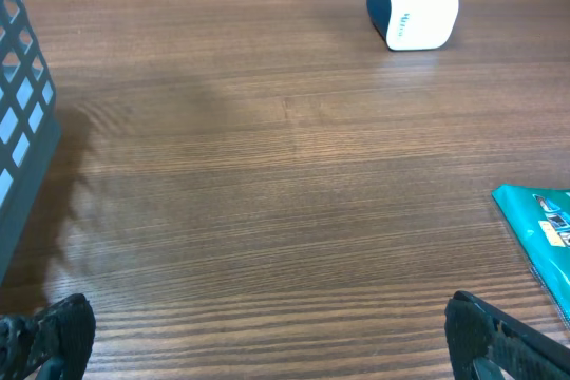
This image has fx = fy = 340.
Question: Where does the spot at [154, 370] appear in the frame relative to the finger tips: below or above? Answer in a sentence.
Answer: In the frame, the spot at [154, 370] is below the finger tips.

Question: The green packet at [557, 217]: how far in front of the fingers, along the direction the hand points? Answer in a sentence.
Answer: Measured along the approach axis, the fingertips are short of the green packet at [557, 217] by 15.9 cm.

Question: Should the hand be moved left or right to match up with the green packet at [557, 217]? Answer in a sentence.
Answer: Compared with the jaws, the green packet at [557, 217] is off to the right.

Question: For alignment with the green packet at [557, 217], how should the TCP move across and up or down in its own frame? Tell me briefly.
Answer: Move the gripper 22.5 cm right and 6.3 cm down.

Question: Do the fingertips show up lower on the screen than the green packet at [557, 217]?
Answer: Yes.

